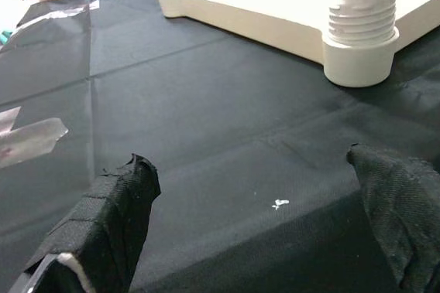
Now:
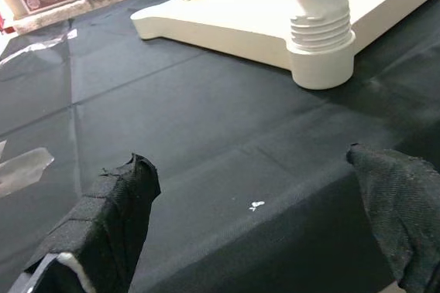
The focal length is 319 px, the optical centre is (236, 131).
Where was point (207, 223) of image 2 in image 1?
[226, 216]
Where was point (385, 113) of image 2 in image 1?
[424, 119]
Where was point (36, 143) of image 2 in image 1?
[50, 112]
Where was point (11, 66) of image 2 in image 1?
[30, 32]
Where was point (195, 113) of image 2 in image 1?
[217, 98]
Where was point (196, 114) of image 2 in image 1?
[218, 99]
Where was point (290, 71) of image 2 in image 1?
[321, 65]
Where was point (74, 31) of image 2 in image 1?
[97, 2]
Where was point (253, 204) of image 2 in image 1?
[276, 202]
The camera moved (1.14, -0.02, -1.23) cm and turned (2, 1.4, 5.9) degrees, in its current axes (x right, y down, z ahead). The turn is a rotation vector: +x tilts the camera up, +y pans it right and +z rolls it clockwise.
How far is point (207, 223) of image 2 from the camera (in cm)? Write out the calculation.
Same point in image 1: (226, 216)
Lens distortion: small
With the camera's turn undone = (226, 216) rotated by (-2, -1.4, -5.9) degrees = (228, 229)
Disparity in x = 228 − 207 = 21 px
Pixels from centre = 228 − 236 = -8 px
Depth = (focal length × move right − pixels from centre × move ahead) ÷ disparity = (319 × 1.14 − (-8) × (-1.23)) ÷ 21 = (363.66 − 9.84) ÷ 21 = 353.82 ÷ 21 = 16.8 cm
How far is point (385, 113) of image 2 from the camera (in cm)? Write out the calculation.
Same point in image 1: (424, 119)
Lens distortion: small
With the camera's turn undone = (424, 119) rotated by (-2, -1.4, -5.9) degrees = (412, 112)
Disparity in x = 412 − 385 = 27 px
Pixels from centre = 412 − 236 = 176 px
Depth = (focal length × move right − pixels from centre × move ahead) ÷ disparity = (319 × 1.14 − 176 × (-1.23)) ÷ 27 = (363.66 − (-216.48)) ÷ 27 = 580.14 ÷ 27 = 21.5 cm
